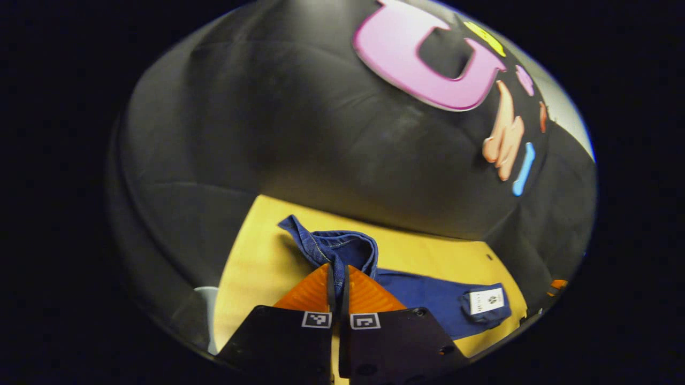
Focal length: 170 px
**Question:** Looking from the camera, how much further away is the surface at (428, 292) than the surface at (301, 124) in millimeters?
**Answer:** Depth difference is 39 millimeters.

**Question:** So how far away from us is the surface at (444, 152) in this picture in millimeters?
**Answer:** 309 millimeters.

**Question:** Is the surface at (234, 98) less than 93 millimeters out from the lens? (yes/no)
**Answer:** no

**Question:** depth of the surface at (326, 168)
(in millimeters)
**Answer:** Depth: 325 millimeters.

